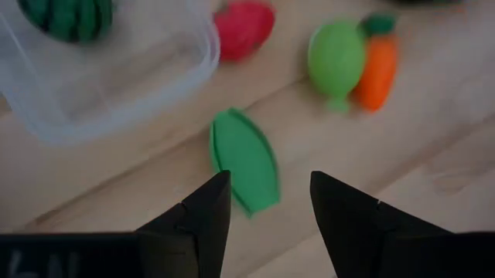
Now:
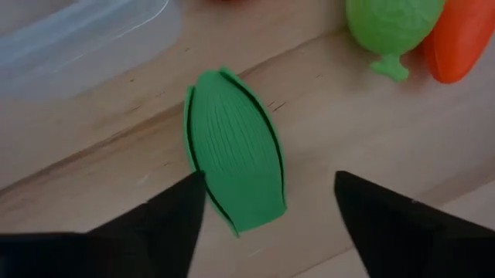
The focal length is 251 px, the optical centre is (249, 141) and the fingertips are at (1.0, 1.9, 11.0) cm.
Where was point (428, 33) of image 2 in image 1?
[358, 80]
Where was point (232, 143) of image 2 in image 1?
[246, 157]
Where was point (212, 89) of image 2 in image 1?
[226, 122]
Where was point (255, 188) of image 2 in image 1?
[261, 185]
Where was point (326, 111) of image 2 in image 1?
[300, 133]
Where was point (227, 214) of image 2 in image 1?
[244, 203]
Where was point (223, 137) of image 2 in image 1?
[240, 153]
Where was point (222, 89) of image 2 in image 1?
[233, 122]
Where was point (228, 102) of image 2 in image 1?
[237, 130]
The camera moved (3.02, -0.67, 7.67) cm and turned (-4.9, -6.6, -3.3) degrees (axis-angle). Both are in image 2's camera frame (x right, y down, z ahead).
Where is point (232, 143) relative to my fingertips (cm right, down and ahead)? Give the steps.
In image 1: (246, 157)
Lens distortion: small
With the camera's turn undone = (246, 157) rotated by (4.9, 6.6, 3.3) degrees = (275, 136)
Parallax in x = 275 − 232 = 43 px
Pixels from centre = 275 − 249 = 26 px
Depth = (focal length × move right − pixels from centre × move ahead) ÷ parallax = (251 × 3.02 − 26 × 7.67) ÷ 43 = (758.02 − 199.42) ÷ 43 = 558.6 ÷ 43 = 13.0 cm
Right of the camera = (x − centre x) × depth ÷ focal length = (232 − 249) × 13.0 ÷ 251 = -0.9 cm
Down from the camera = (y − centre y) × depth ÷ focal length = (143 − 141) × 13.0 ÷ 251 = 0.1 cm
Offset = (right, down, depth) − fingertips = (-0.9, 0.1, 13.0) − (1.0, 1.9, 11.0) = (-1.9, -1.8, 2.0) cm
Is that point where the fingertips would close? no
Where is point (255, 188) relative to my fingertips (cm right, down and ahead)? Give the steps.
In image 1: (261, 185)
Lens distortion: small
With the camera's turn undone = (261, 185) rotated by (4.9, 6.6, 3.3) degrees = (288, 165)
Parallax in x = 288 − 255 = 33 px
Pixels from centre = 288 − 249 = 39 px
Depth = (focal length × move right − pixels from centre × move ahead) ÷ parallax = (251 × 3.02 − 39 × 7.67) ÷ 33 = (758.02 − 299.13) ÷ 33 = 458.89 ÷ 33 = 13.9 cm
Right of the camera = (x − centre x) × depth ÷ focal length = (255 − 249) × 13.9 ÷ 251 = 0.3 cm
Down from the camera = (y − centre y) × depth ÷ focal length = (188 − 141) × 13.9 ÷ 251 = 2.6 cm
Offset = (right, down, depth) − fingertips = (0.3, 2.6, 13.9) − (1.0, 1.9, 11.0) = (-0.7, 0.7, 2.9) cm
Is that point where the fingertips would close? no
